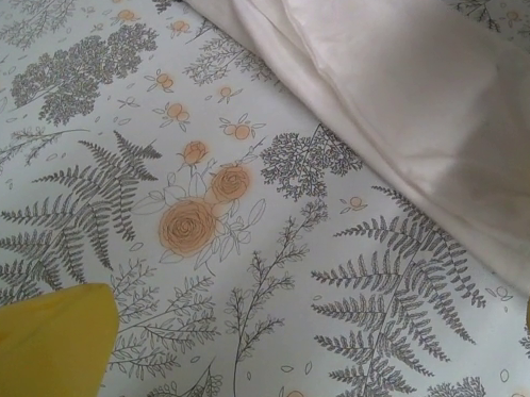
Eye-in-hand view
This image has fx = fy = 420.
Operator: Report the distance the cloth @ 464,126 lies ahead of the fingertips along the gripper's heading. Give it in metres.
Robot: Estimated 0.214 metres.
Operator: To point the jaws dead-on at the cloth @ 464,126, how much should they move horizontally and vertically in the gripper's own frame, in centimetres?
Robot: Shift 10.9 centimetres right and 4.7 centimetres down.
